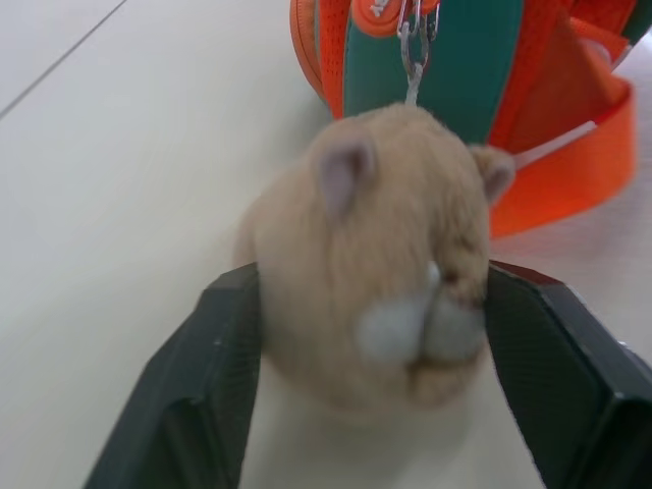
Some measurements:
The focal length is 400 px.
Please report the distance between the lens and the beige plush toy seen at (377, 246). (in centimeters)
8.0 centimeters
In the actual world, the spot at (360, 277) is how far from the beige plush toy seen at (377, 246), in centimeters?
0.7 centimeters
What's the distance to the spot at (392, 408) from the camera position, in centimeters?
8.7 centimeters
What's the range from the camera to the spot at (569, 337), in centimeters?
6.3 centimeters
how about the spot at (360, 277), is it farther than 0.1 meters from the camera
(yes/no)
no
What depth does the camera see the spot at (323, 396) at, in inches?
3.4 inches
